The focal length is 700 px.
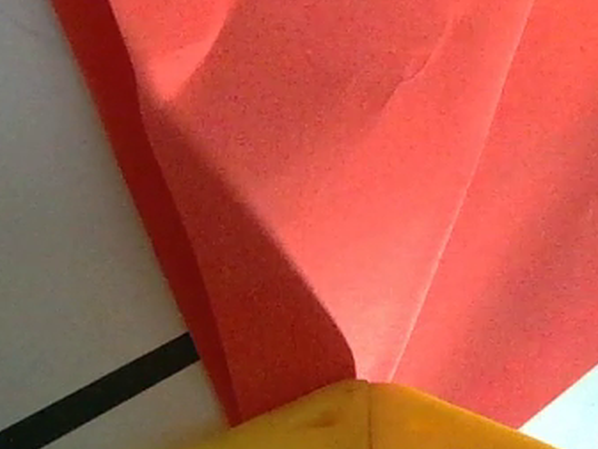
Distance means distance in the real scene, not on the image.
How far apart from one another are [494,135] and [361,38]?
0.090 feet

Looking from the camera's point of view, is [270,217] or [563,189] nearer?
[270,217]

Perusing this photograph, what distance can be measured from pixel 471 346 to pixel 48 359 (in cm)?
6.0

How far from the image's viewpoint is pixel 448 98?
93 millimetres

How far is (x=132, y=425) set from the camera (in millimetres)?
82

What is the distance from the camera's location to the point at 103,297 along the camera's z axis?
77mm

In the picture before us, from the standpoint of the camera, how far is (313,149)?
84mm

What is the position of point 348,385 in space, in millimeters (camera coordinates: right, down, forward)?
(6, 20, 91)

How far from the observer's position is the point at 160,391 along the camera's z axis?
8.2 cm

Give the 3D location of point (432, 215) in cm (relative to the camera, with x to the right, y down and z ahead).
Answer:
(1.8, -0.1, 9.6)

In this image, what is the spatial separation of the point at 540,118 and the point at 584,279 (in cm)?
3.1

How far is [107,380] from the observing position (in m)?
0.079

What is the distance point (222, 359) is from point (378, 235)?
0.025 meters

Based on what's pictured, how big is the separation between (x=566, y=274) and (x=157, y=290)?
0.069 meters

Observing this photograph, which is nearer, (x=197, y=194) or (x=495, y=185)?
(x=197, y=194)

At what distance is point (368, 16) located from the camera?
84 millimetres

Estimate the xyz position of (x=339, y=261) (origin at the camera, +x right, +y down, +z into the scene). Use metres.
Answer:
(0.005, 0.005, 0.091)

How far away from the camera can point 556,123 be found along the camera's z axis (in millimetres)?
106

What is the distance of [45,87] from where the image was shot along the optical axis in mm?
69

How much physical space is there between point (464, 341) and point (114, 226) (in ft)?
0.184
